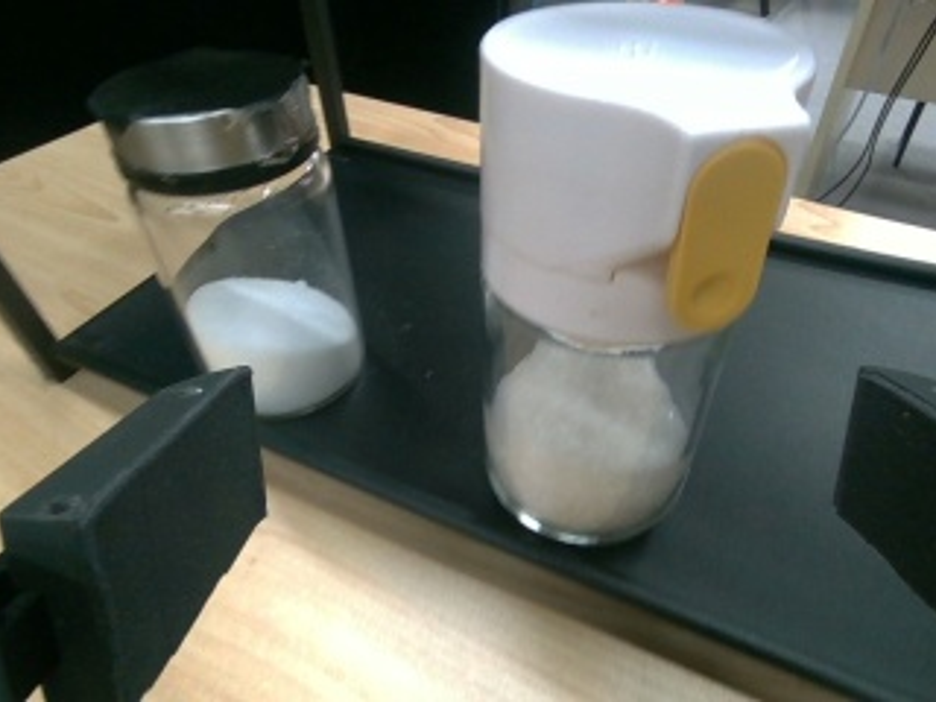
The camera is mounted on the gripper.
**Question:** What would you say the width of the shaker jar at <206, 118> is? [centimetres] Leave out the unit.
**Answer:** 5.4

